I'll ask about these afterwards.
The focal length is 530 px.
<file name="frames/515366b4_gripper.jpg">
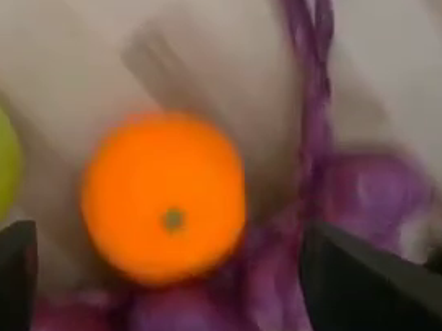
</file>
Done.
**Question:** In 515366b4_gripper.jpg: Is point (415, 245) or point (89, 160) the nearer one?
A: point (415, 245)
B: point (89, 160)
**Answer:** B: point (89, 160)

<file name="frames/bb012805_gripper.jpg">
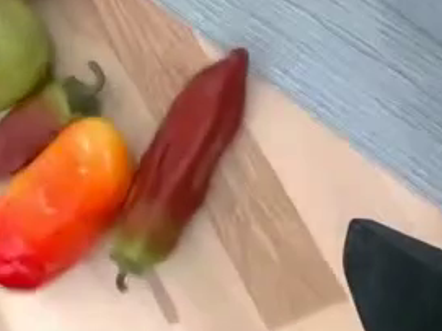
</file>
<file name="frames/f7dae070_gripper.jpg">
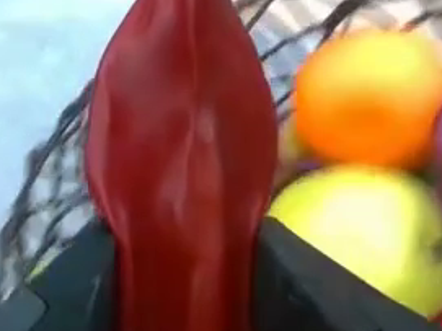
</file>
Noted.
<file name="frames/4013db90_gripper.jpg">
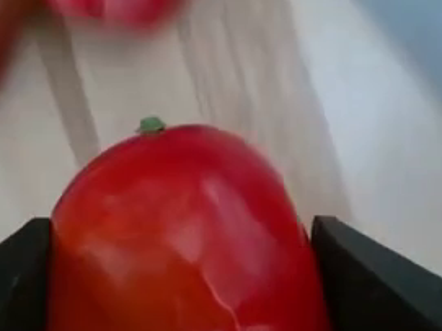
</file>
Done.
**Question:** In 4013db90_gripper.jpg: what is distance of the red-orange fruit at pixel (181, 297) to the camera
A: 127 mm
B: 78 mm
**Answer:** B: 78 mm

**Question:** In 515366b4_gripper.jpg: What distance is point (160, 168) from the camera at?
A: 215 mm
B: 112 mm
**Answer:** A: 215 mm

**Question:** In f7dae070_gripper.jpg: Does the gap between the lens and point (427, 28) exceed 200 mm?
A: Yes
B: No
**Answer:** A: Yes

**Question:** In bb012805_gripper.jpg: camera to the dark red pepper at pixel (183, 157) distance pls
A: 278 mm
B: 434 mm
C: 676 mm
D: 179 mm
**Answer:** A: 278 mm

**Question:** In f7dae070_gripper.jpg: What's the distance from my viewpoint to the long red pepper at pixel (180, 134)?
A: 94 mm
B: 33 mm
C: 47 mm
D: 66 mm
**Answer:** A: 94 mm

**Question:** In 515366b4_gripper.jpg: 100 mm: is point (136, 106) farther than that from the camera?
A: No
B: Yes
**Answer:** B: Yes

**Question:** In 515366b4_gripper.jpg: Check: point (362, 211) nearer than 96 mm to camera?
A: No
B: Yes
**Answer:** A: No

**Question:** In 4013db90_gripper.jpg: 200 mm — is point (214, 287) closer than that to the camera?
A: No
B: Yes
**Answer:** B: Yes

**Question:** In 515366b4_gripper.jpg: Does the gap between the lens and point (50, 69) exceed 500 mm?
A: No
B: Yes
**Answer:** A: No

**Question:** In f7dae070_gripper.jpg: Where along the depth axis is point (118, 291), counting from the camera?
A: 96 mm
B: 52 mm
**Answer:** A: 96 mm

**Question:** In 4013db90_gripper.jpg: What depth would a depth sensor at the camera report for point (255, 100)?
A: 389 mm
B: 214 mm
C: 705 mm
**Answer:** B: 214 mm

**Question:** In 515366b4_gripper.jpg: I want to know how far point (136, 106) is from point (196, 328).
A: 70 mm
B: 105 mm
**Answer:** B: 105 mm

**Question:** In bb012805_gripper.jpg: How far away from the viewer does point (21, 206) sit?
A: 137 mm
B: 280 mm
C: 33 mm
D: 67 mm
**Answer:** B: 280 mm

